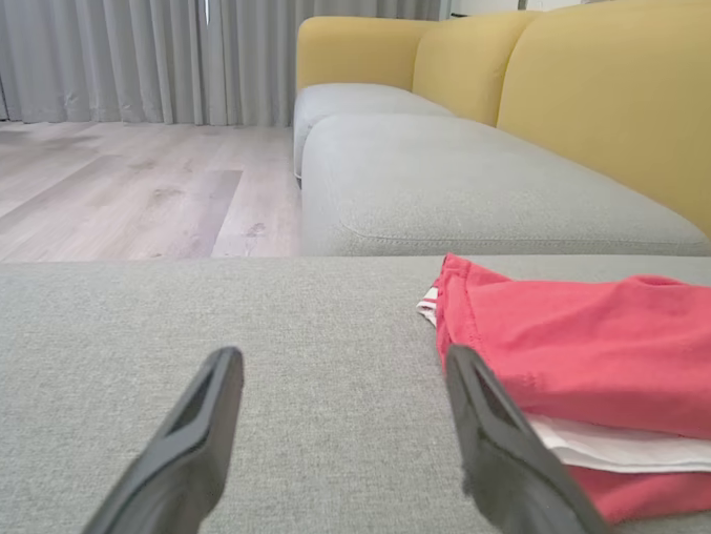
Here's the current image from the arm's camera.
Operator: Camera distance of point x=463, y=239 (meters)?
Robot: 0.66
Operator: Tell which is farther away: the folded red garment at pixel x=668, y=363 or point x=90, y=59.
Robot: point x=90, y=59
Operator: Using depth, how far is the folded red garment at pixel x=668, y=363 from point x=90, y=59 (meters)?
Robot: 3.92
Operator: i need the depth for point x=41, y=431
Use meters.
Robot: 0.23
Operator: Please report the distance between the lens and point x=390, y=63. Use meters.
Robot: 2.74
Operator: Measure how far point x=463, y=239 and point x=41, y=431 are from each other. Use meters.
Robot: 0.53
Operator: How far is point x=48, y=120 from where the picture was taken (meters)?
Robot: 3.51
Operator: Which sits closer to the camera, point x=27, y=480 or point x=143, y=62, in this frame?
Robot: point x=27, y=480
